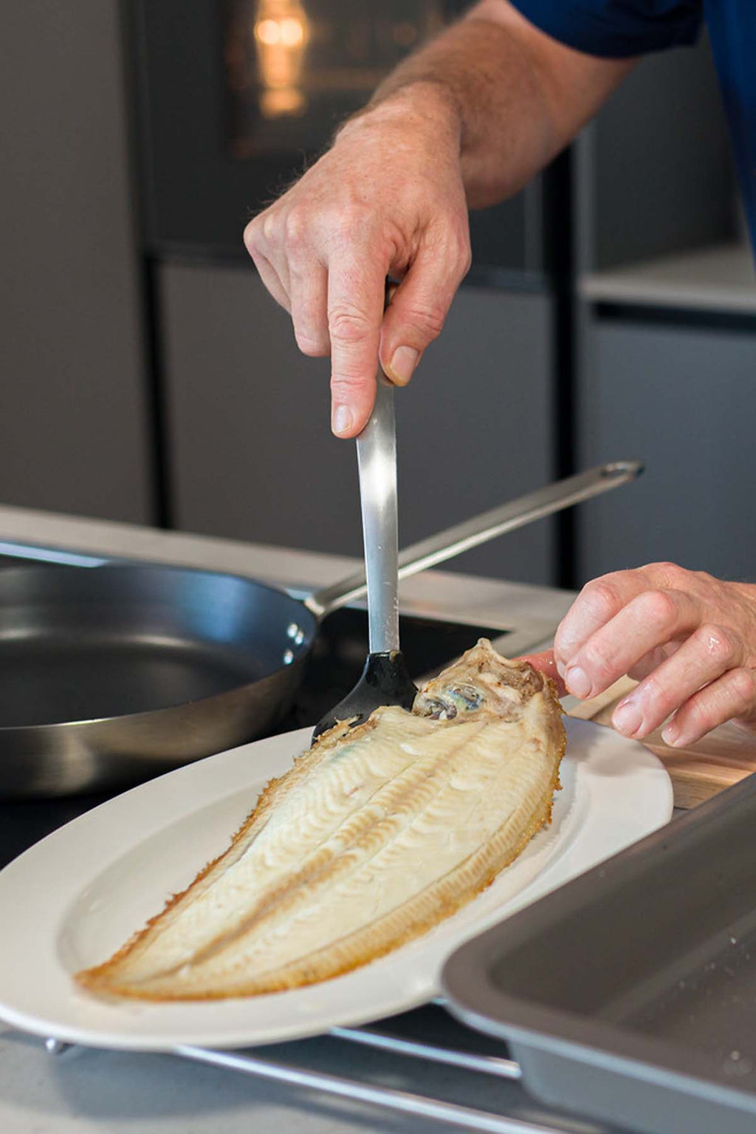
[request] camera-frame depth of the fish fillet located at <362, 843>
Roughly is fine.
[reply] approx. 4ft
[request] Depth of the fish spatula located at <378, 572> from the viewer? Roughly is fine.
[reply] approx. 4ft
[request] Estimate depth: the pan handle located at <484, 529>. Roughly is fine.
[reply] approx. 5ft
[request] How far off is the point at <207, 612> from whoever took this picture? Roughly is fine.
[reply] approx. 5ft
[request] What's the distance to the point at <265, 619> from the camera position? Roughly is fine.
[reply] approx. 5ft
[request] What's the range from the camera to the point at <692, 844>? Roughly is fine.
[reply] approx. 4ft
